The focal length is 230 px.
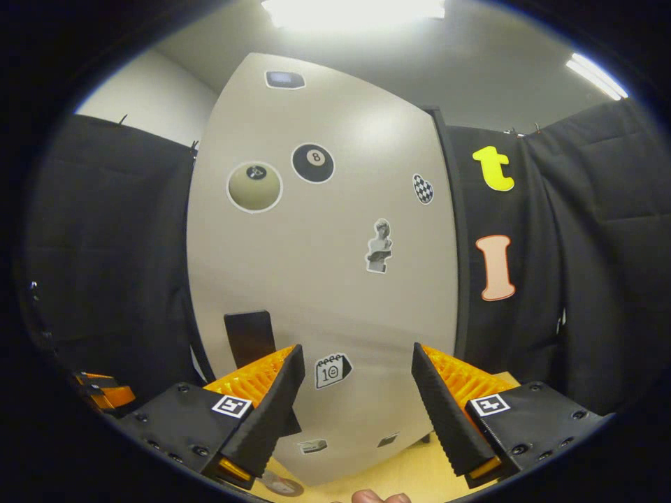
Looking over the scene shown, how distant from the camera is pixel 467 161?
840 mm

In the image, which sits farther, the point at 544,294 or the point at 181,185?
the point at 181,185

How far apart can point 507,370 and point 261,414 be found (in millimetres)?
1182

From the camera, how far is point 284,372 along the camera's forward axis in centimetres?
11.3

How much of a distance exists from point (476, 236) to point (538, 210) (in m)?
0.396

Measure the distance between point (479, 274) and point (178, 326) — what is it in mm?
1389

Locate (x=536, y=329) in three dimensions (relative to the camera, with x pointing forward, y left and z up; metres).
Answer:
(0.639, -0.884, -0.394)

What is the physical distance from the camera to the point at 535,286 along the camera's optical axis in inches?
26.82

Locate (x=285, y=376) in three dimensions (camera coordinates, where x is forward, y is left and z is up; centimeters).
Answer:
(11.1, 3.1, -8.3)

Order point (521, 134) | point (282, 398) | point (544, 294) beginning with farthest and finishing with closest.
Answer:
1. point (521, 134)
2. point (544, 294)
3. point (282, 398)

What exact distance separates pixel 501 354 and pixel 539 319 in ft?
0.831

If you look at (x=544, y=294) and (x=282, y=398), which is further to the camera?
(x=544, y=294)

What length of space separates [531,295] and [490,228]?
0.397 meters

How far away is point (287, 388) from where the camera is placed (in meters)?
0.109

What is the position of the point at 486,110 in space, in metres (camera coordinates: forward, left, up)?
(0.843, -0.854, 0.972)

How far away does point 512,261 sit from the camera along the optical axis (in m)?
0.749

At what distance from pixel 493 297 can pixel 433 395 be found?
907 millimetres

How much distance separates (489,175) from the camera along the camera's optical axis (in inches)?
32.07

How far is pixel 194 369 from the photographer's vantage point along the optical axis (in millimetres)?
843

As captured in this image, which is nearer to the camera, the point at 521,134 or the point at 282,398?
the point at 282,398

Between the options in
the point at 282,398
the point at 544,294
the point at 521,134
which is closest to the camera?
the point at 282,398

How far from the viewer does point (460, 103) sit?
88.4cm

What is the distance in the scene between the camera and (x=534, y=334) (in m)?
0.640
